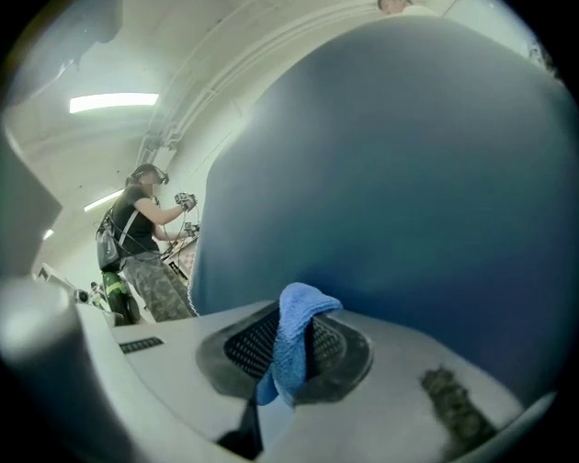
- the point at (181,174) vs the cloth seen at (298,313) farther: the point at (181,174)
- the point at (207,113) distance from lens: 2175 mm
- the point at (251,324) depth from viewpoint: 72 mm
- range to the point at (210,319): 74 mm
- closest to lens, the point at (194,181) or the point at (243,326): the point at (243,326)
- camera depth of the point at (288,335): 76 mm
